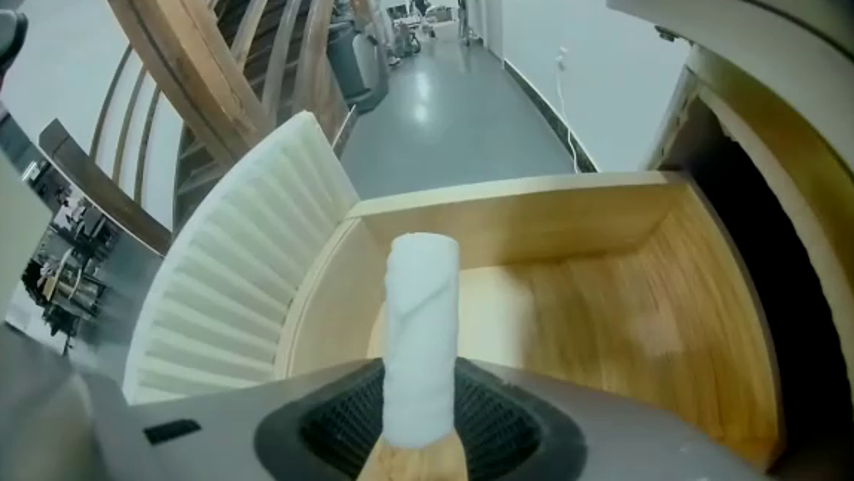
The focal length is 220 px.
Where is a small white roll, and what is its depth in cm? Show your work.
Pixel: (423, 261)
Endpoints: (387, 340), (457, 341)
Apparent span = √((457 − 387)² + (341 − 340)²) = 70 px
Real span ≈ 3.2 cm
Depth = focal length × real span ÷ apparent span = 220 × 3.2 ÷ 70 = 10.1 cm
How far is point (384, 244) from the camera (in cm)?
18.7
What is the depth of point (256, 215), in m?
0.098
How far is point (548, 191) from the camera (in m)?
0.137
